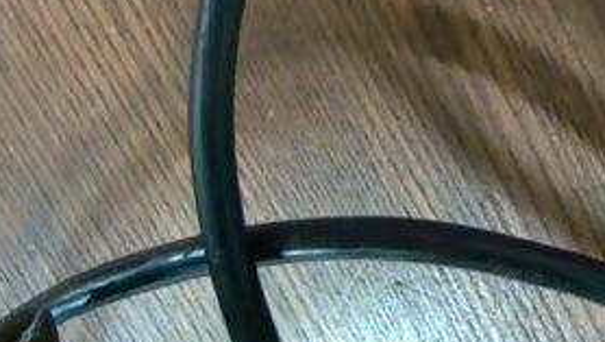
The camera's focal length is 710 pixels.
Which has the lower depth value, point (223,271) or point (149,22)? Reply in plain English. Depth-wise, of point (223,271) and point (149,22), the nearer is point (223,271).
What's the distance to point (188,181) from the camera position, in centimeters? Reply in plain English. Looking through the camera, point (188,181) is about 12.8cm away.
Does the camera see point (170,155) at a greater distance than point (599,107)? yes
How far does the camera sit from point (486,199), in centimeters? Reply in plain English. The distance from the camera to point (486,199) is 11.3cm.
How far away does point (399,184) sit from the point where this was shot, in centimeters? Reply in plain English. The distance from the camera to point (399,184) is 11.6cm.
